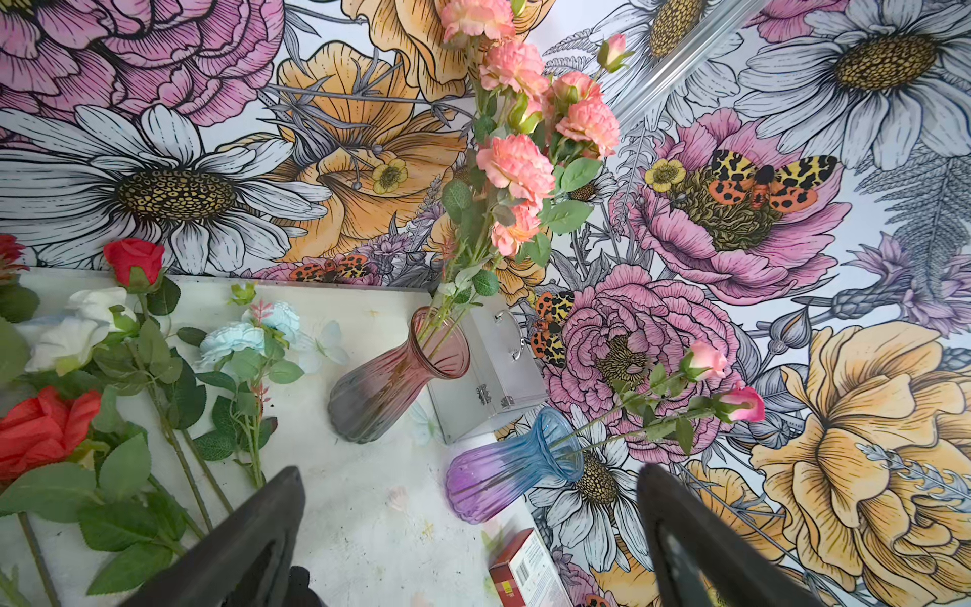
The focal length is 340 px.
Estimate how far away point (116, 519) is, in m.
0.301
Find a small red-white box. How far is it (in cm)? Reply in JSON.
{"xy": [524, 572], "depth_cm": 55.1}
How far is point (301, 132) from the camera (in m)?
0.407
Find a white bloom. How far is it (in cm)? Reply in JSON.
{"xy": [119, 180], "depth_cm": 35.2}
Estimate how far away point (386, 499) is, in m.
0.504
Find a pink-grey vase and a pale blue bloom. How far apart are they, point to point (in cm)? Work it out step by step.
Pink-grey vase: pixel (372, 395), depth: about 46.7 cm
Pale blue bloom: pixel (237, 336), depth: about 41.9 cm
Offset in the image plane: about 17.1 cm
Depth offset = 46.7 - 41.9 = 4.8 cm
Distance = sqrt(offset in the image plane^2 + depth offset^2) = sqrt(17.1^2 + 4.8^2) = 17.8 cm
